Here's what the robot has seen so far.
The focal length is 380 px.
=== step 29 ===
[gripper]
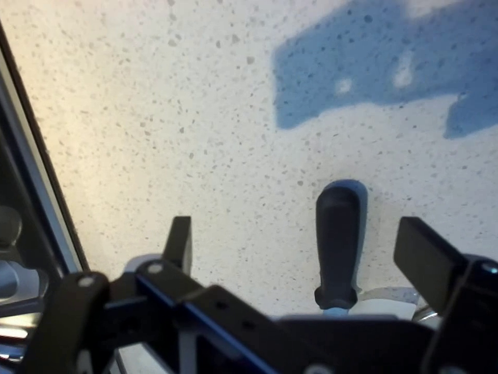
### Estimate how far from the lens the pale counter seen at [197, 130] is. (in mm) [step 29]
238

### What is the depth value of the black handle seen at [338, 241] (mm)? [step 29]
272

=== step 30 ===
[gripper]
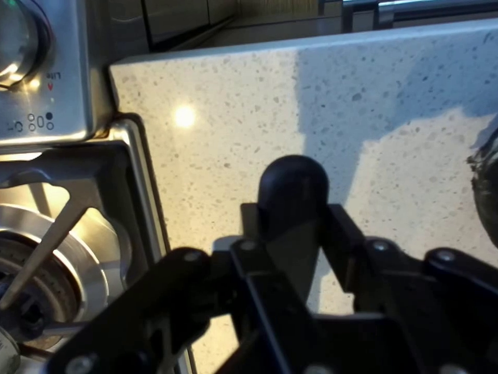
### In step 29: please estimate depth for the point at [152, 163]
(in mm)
255

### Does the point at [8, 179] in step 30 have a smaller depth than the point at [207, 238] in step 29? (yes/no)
Yes.

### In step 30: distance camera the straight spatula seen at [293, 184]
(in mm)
151

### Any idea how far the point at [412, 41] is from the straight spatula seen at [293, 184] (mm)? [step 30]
113

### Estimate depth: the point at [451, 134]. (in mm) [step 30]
226

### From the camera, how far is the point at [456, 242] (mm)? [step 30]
259

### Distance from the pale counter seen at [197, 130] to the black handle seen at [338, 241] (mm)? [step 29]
125

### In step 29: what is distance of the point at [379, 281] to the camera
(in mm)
326

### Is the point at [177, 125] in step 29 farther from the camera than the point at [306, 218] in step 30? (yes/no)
Yes.

